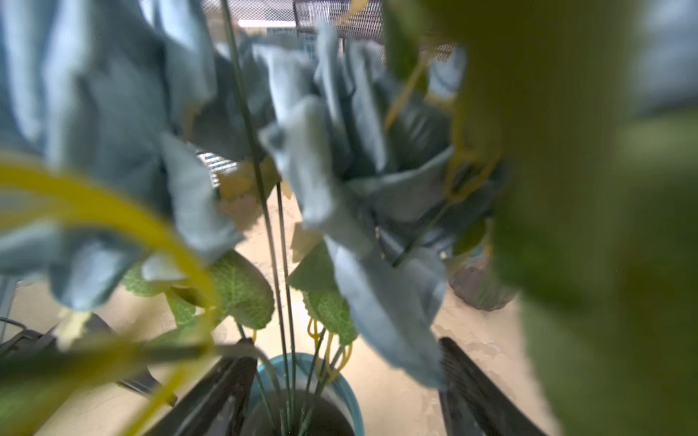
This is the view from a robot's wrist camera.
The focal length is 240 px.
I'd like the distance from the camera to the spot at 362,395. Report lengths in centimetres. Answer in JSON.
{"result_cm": 31.2}
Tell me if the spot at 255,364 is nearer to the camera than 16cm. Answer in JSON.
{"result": true}
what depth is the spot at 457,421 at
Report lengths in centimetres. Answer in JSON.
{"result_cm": 8.0}
